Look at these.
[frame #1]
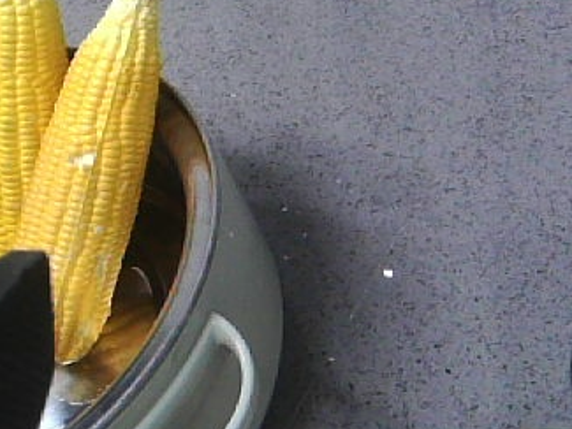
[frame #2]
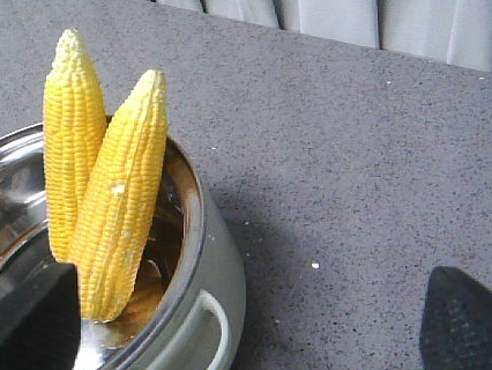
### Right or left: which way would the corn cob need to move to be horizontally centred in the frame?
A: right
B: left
A

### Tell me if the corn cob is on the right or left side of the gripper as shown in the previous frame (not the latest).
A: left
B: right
A

